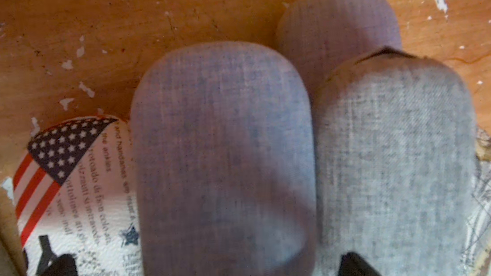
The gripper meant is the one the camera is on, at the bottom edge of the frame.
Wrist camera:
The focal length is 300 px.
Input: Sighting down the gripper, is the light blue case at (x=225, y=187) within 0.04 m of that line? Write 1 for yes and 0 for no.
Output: 1
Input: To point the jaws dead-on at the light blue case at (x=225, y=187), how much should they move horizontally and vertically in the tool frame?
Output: 0.006 m to the right, 0.024 m up
